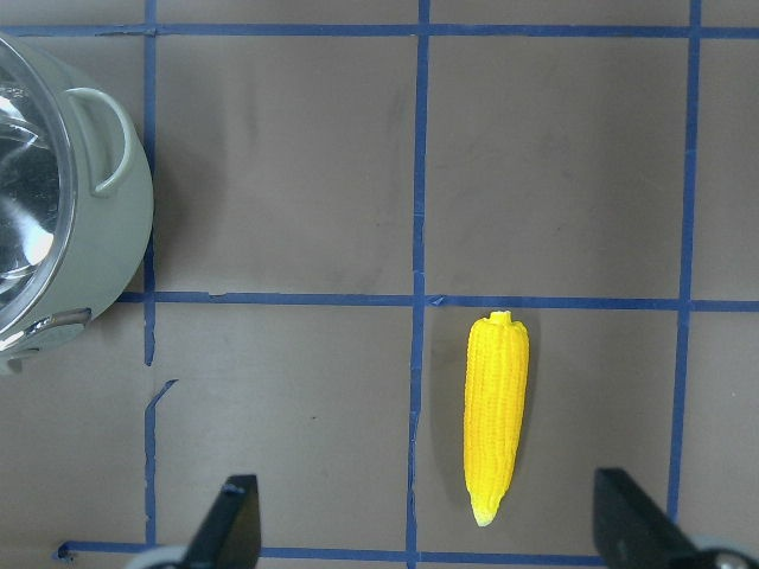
**If I'm looking through this camera, how far away is the corn? Give it in cm. A rough figure will do. Spell it out.**
Forty-five centimetres

**What's the grasp width for the corn? Give it in cm. A rough figure will do. Spell it out.**
Five centimetres

**Work out how long the corn is. Give it in cm. A rough figure will do. Spell it out.**
Nineteen centimetres

